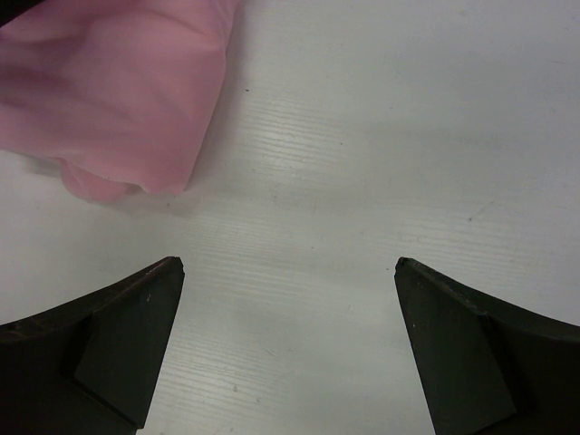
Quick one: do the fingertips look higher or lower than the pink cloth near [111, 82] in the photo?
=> lower
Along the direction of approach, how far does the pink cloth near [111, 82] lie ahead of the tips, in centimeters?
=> 10.9 centimeters
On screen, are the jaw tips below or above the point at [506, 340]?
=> above
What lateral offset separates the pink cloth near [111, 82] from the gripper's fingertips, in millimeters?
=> left: 102 millimeters
